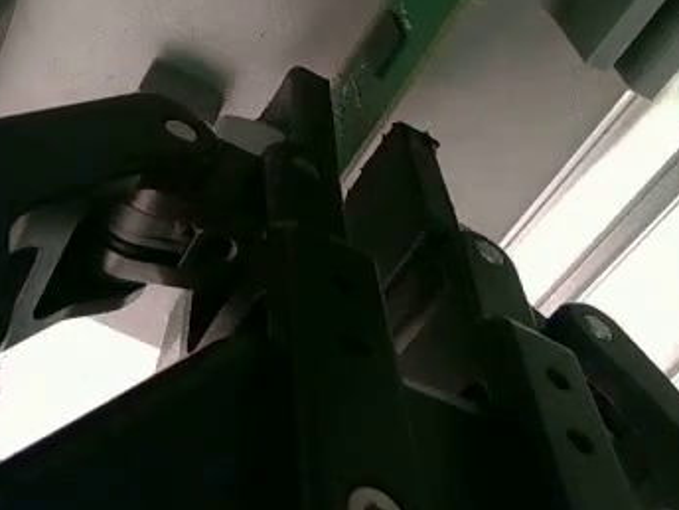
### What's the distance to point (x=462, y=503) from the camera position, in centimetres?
roughly 8.3 centimetres

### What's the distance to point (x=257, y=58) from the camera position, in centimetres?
roughly 15.8 centimetres

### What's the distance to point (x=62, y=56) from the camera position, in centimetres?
roughly 15.7 centimetres

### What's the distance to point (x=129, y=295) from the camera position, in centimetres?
roughly 10.9 centimetres

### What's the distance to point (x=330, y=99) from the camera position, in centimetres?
roughly 14.3 centimetres

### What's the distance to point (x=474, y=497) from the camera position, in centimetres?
roughly 8.5 centimetres

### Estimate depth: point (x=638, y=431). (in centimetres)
roughly 11.0 centimetres

